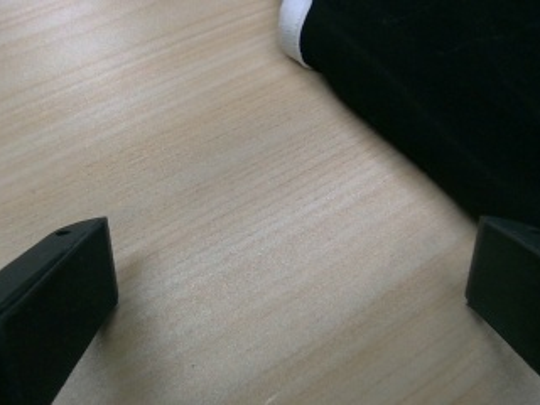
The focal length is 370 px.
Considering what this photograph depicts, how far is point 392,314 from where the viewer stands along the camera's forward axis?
0.097 metres

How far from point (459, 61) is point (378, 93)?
0.122ft

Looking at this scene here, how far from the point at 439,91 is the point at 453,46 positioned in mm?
25

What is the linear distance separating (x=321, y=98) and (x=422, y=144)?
0.038 metres

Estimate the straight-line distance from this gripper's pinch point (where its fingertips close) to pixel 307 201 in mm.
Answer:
9

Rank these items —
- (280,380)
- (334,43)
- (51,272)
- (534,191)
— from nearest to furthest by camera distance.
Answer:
(51,272), (280,380), (534,191), (334,43)

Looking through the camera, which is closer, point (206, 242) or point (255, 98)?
point (206, 242)

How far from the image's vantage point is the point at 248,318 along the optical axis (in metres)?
0.097

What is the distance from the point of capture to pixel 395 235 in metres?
0.108

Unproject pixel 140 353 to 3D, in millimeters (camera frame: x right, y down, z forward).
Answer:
(-33, 39, 92)

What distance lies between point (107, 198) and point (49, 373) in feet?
0.199

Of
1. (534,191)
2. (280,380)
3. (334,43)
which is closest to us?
(280,380)

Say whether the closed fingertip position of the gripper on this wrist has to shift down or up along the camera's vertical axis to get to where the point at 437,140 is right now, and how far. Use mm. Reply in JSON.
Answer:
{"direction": "up", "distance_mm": 27}

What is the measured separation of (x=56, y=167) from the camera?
0.117 metres

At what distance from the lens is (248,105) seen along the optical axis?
0.131 m

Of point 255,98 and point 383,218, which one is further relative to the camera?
point 255,98

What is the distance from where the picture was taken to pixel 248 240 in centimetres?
10.7

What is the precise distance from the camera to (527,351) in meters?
0.073

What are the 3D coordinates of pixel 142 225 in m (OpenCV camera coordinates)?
(-0.038, 0.007, 0.109)

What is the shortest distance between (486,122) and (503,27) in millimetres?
52

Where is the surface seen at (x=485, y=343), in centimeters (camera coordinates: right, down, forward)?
(5.5, 3.6, 9.3)

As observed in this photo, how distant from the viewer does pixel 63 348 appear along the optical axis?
66 mm

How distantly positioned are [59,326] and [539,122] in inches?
5.86

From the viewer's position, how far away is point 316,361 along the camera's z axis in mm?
92

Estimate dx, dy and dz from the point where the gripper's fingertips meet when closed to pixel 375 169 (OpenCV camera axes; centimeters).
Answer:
(2.7, -1.8, 0.6)

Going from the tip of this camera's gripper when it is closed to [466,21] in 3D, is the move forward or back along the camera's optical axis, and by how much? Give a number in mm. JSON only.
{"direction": "forward", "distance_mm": 32}

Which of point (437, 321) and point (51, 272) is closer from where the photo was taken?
point (51, 272)
